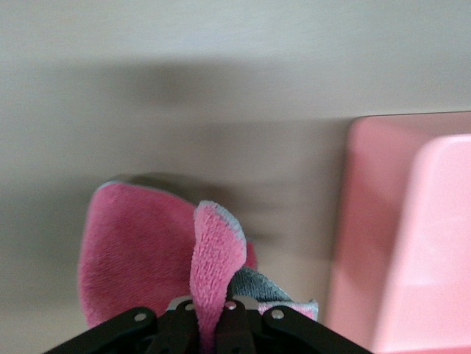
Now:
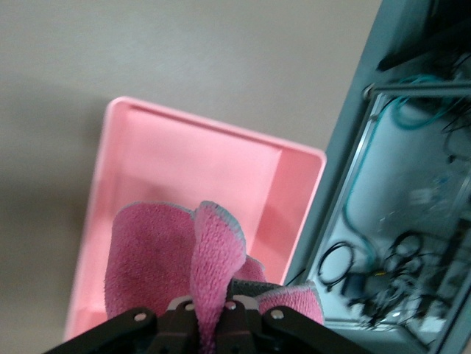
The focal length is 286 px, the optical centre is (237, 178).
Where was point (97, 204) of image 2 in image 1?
[373, 282]
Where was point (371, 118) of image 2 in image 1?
out of view
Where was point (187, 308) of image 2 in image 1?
on the gripper
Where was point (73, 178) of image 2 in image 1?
[291, 229]
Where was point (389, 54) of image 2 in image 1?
out of view
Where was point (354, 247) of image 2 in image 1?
out of view
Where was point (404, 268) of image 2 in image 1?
out of view
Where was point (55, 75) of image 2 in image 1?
[252, 110]
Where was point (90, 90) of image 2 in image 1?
[297, 115]
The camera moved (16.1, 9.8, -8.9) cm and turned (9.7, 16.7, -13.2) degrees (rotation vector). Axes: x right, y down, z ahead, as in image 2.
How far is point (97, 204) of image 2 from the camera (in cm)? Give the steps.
Same point in image 1: (373, 282)
Lens distortion: small
Corrected for the turn = (373, 282) rotated by (-9.7, -16.7, 13.2) degrees = (256, 350)
Shift in x = 256 - 97 = 159 px
Pixels from centre = 256 - 237 = 19 px
Depth = (focal length * move right - pixels from centre * move ahead) / shift = (286 * 16.1 - 19 * (-8.9)) / 159 = (4604.6 - (-169.1)) / 159 = 4773.7 / 159 = 30.0 cm
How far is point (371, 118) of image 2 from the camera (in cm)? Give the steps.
Same point in image 1: out of view, so can't triangulate
Estimated depth ≈ 122.5 cm
